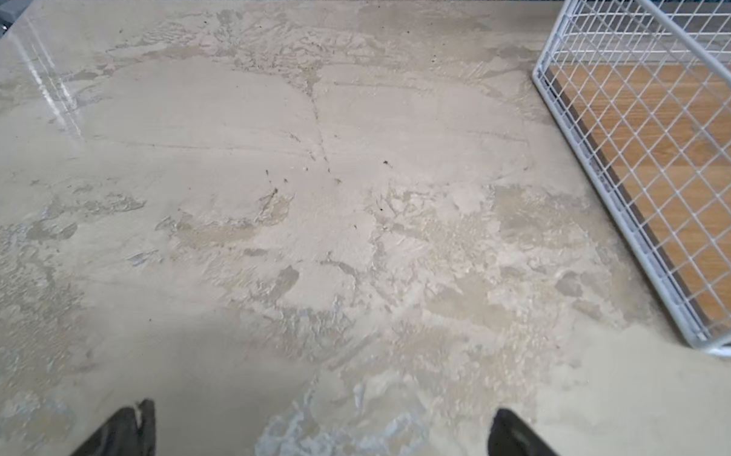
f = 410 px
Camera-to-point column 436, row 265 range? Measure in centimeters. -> 21.6 cm
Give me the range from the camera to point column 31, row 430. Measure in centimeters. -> 15.1 cm
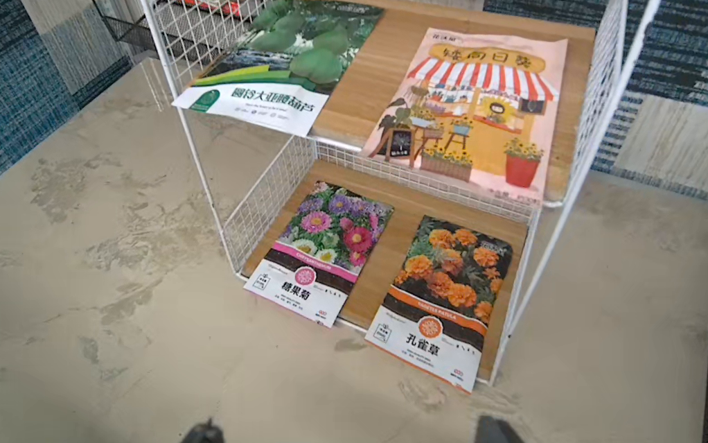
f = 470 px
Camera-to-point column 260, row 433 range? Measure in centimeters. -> 45.6 cm
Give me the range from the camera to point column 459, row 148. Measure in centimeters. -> 30.3 cm
